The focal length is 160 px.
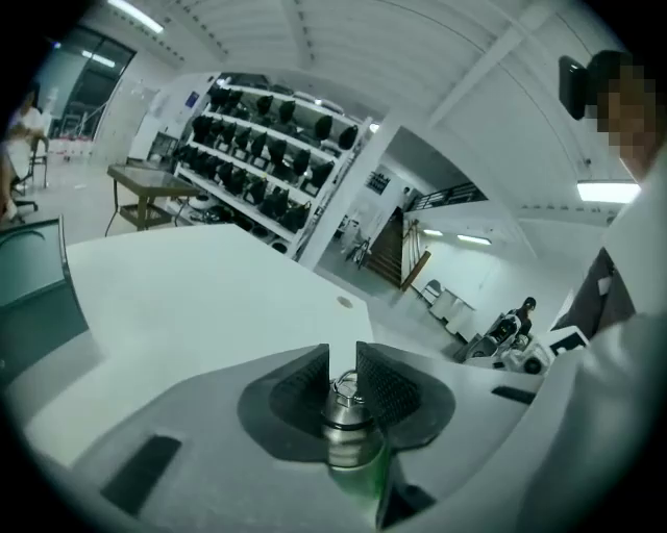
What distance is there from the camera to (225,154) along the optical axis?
50.26 inches

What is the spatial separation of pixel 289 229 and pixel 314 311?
138.3 centimetres

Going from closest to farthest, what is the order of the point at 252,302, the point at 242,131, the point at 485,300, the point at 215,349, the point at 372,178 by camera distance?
the point at 215,349 → the point at 252,302 → the point at 242,131 → the point at 485,300 → the point at 372,178

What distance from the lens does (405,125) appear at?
5.165ft

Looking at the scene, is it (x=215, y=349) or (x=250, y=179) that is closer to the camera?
(x=215, y=349)

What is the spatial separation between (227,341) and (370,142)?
2.265 meters

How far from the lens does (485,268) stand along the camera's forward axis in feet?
9.514

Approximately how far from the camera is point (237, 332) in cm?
20.5

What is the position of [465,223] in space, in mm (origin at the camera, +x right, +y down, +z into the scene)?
(3344, -1154, 3492)

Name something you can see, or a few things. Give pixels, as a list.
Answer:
- steel-capped bottle (349,428)

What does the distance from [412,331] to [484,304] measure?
1.865 m

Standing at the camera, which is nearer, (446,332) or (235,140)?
(235,140)

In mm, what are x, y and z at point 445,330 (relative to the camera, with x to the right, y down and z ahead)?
(2248, 1377, 2867)

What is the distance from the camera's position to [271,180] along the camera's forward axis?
52.51 inches

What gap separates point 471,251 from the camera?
3.469 m

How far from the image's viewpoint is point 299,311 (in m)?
0.343

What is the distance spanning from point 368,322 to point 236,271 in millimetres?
389

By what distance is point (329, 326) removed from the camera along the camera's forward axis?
35.8 cm
